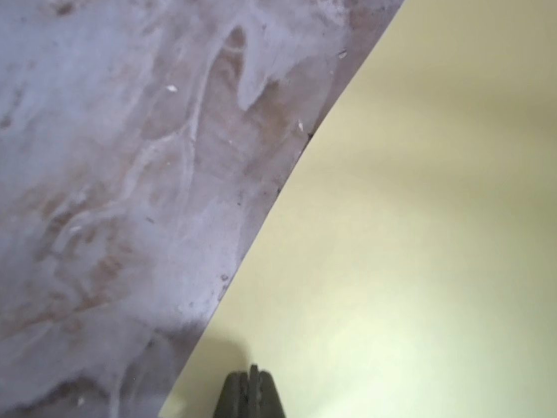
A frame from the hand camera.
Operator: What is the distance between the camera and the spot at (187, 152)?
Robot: 8.7 centimetres
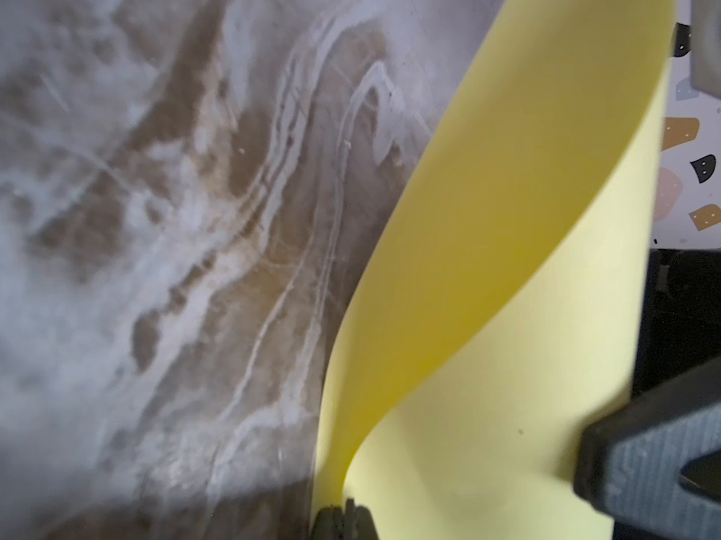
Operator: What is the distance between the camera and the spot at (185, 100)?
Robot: 7.4 centimetres
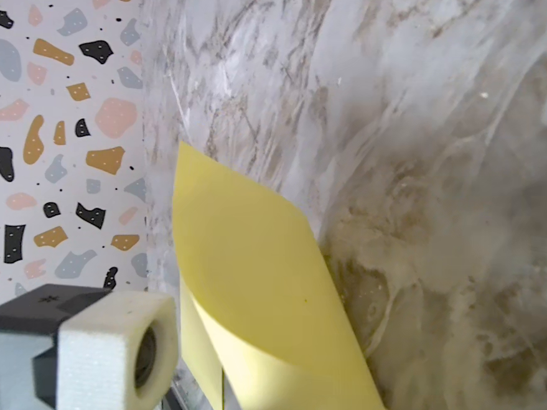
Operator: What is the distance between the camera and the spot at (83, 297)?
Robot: 13.9 centimetres
